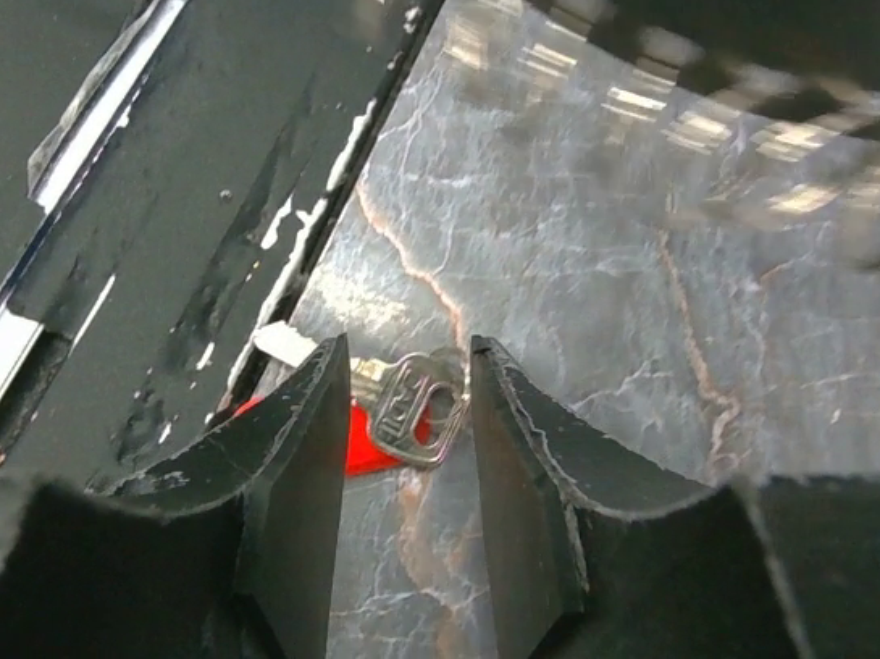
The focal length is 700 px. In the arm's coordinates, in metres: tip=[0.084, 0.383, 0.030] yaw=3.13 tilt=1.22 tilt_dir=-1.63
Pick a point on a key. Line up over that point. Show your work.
Key: at (407, 391)
Where the gripper would land: (397, 372)
Error right in the picture ~ 0.002 m
Error up in the picture ~ -0.004 m
Picture right, in the arm's axes = (cos(yaw), sin(yaw)) = (cos(3.13), sin(3.13)) = (-1.000, 0.012)
Picture up, in the arm's axes = (-sin(yaw), cos(yaw)) = (-0.012, -1.000)
Move = error right * picture right + error up * picture up = 0.002 * (-1.000, 0.012) + (-0.004) * (-0.012, -1.000) = (-0.002, 0.004) m
New position = tip + move = (0.084, 0.383) + (-0.002, 0.004) = (0.082, 0.387) m
Distance to move = sqrt((-0.002)**2 + 0.004**2) = 0.004 m
Lined up to begin with (within 0.02 m)? 0.004 < 0.02, so yes
